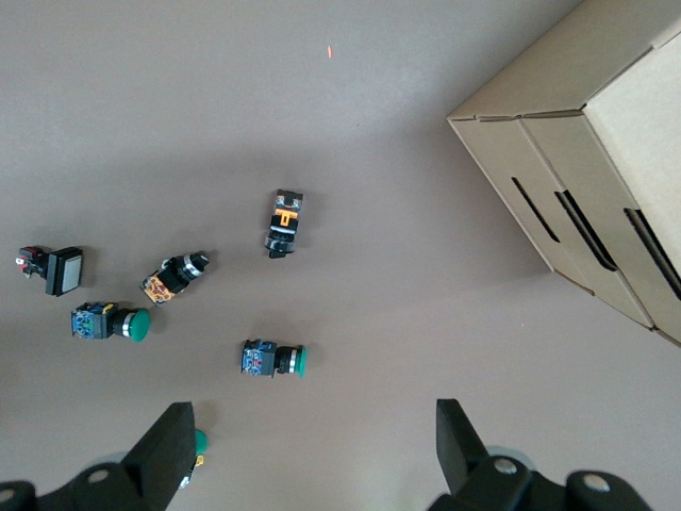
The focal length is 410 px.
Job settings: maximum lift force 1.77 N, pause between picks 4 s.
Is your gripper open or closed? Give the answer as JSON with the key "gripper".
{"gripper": "open"}
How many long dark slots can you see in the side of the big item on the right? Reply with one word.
Three
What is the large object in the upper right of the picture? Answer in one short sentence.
It is a cardboard box.
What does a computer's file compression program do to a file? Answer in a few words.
Makes it take less storage
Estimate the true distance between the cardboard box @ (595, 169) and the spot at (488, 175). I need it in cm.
22.0
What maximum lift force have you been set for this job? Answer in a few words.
1.77 N
